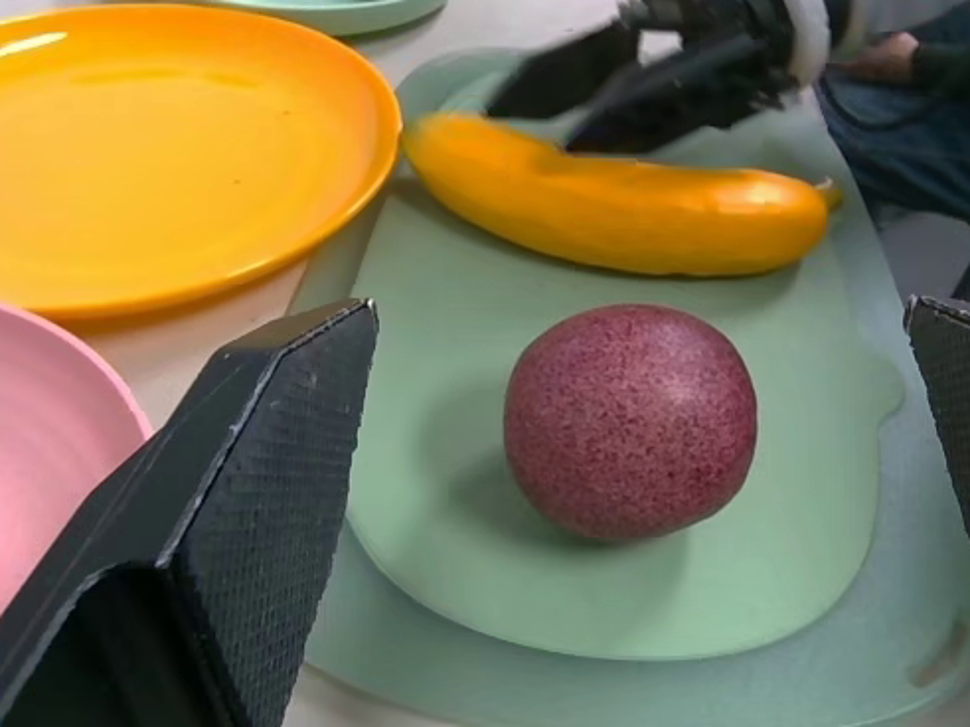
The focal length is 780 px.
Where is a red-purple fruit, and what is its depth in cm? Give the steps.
Location: (633, 402)
Endpoints: (504, 422), (755, 422)
Apparent size = 755 - 504 = 251 px
Physical size: about 5.9 cm
Distance = focal length * physical size / apparent size = 780 * 5.9 / 251 = 18.3 cm
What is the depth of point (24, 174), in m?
0.277
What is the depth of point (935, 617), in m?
0.196
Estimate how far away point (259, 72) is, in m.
0.344
